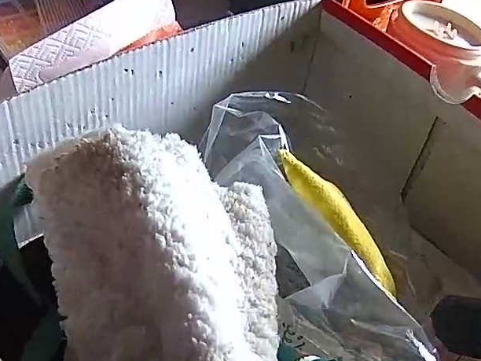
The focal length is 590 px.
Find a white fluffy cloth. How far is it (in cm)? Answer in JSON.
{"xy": [163, 259], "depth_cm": 17.6}
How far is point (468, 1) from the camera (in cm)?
188.3
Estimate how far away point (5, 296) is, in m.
0.250
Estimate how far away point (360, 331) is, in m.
0.206
